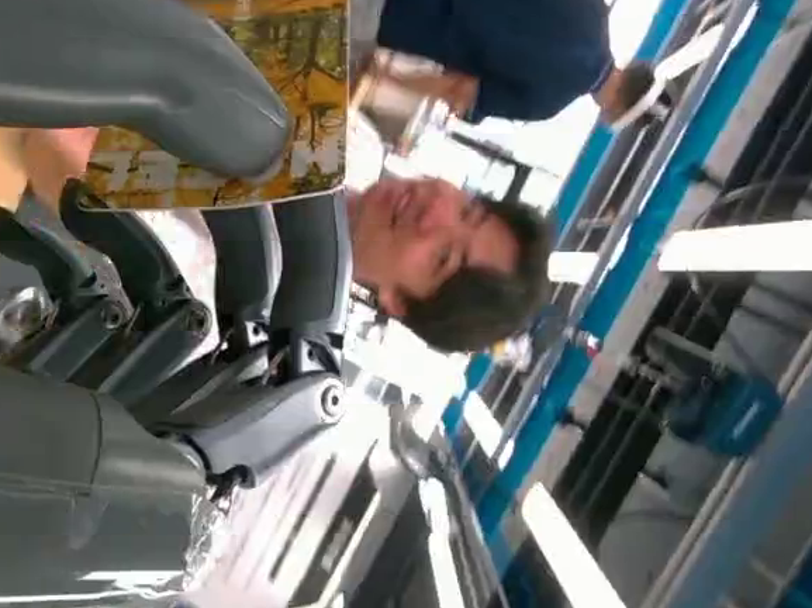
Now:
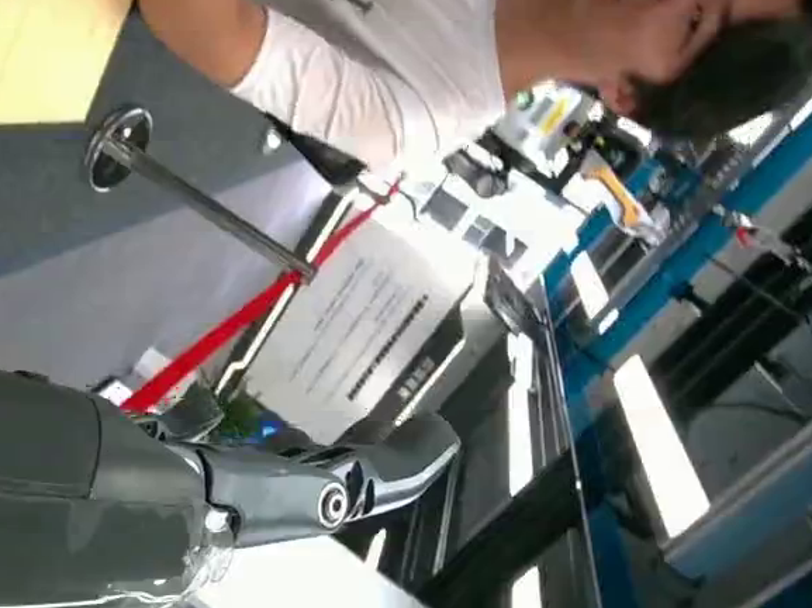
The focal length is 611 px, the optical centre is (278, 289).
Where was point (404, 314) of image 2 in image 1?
[316, 476]
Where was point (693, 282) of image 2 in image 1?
[570, 406]
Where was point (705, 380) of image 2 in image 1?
[602, 498]
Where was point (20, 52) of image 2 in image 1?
out of view
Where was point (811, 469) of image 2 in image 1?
[707, 565]
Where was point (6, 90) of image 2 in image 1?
out of view
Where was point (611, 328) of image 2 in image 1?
[509, 462]
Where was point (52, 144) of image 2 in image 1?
out of view
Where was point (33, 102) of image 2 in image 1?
out of view
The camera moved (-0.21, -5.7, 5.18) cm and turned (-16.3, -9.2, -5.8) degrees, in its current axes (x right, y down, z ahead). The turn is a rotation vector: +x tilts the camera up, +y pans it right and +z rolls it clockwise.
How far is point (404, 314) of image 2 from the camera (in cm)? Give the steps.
Match in image 1: (316, 476)
Lens distortion: small
Corrected for the turn = (316, 476) rotated by (16.3, 9.2, 5.8) degrees = (403, 306)
Parallax in y = 306 − 314 = -8 px, too small to triangulate
Depth by eye ≈ 566.2 cm
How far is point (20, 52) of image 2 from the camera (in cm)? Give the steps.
Match in image 1: out of view, so can't triangulate
Depth by eye ≈ 47.2 cm
